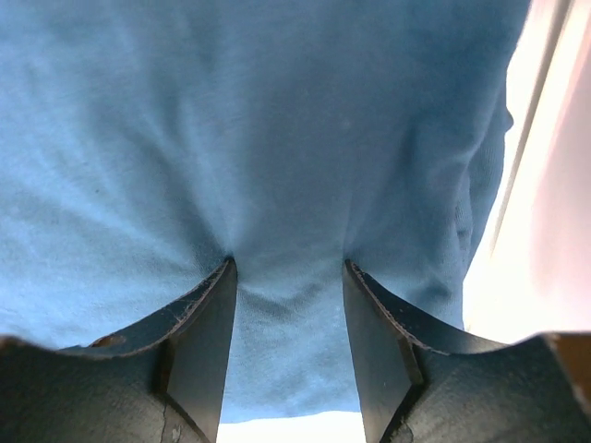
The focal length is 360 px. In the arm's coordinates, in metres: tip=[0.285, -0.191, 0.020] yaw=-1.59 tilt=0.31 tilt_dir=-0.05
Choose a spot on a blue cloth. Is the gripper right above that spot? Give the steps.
Blue cloth: at (277, 120)
Where the gripper would land: (288, 258)
Offset right in the image ≈ -0.003 m
Offset up in the image ≈ 0.058 m
Image right, in the arm's axes = (cos(yaw), sin(yaw)) = (cos(-1.59), sin(-1.59)) = (-0.019, -1.000)
Image up, in the arm's axes = (-sin(yaw), cos(yaw)) = (1.000, -0.019)
Move = offset right · image right + offset up · image up = -0.003 · (-0.019, -1.000) + 0.058 · (1.000, -0.019) = (0.058, 0.002) m
Target = tip + move = (0.285, -0.191) + (0.058, 0.002) = (0.343, -0.189) m
Length of the move = √(0.058² + 0.002²) = 0.058 m
Lined up (within 0.02 m)? 0.058 ≥ 0.02, so no
